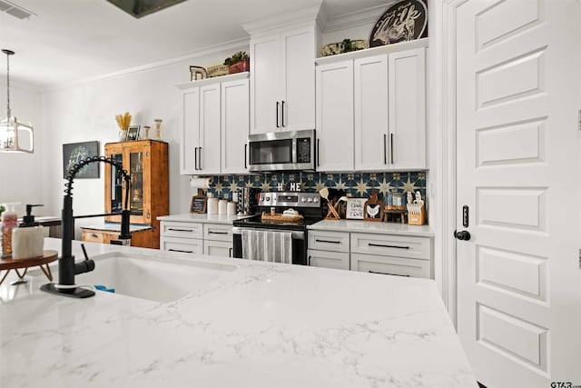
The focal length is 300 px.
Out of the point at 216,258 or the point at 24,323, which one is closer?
the point at 24,323

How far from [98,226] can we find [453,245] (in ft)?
13.8

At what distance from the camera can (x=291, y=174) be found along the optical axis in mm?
3299

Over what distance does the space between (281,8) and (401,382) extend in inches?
122

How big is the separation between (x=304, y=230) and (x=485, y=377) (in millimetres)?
1485

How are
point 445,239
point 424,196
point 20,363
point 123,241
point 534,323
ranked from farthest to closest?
point 424,196, point 445,239, point 534,323, point 123,241, point 20,363

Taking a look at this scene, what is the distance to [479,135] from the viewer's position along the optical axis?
178 centimetres

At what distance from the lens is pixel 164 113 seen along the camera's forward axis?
4.09 metres

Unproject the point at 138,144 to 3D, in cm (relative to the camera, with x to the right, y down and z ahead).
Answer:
(-189, -62, 376)

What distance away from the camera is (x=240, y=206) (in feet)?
11.4

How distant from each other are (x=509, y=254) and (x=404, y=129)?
1261 mm

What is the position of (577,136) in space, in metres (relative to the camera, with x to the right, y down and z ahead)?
(1.27, -0.25, 1.34)

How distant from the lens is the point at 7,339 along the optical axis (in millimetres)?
659

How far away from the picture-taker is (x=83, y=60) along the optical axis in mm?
4016

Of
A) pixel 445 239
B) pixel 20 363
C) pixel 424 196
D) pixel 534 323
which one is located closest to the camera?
pixel 20 363

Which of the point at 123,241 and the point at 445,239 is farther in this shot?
the point at 445,239

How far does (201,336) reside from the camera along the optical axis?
670mm

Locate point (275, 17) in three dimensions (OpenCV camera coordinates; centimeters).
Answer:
(-14, -170, 293)

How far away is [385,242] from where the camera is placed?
2.30 meters

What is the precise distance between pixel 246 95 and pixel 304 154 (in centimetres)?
95

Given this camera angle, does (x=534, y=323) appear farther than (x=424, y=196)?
No

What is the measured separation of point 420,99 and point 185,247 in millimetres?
2613

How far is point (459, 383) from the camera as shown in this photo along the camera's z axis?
0.52m
